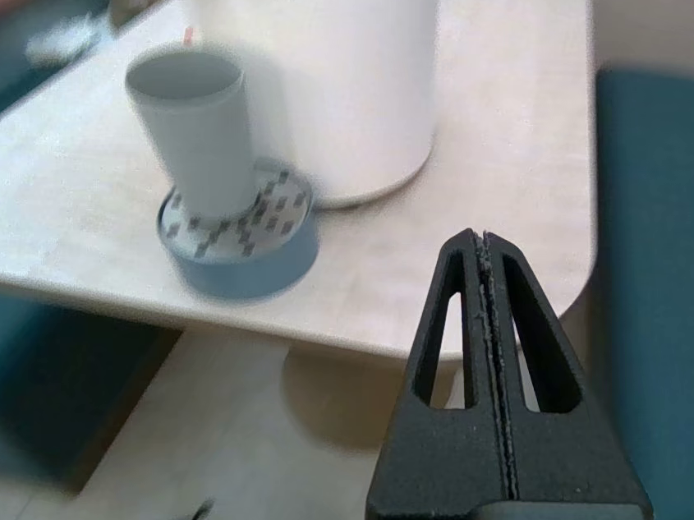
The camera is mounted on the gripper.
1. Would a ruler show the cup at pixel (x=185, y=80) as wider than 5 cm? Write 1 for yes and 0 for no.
1
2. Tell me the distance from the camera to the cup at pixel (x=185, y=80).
38.3 cm
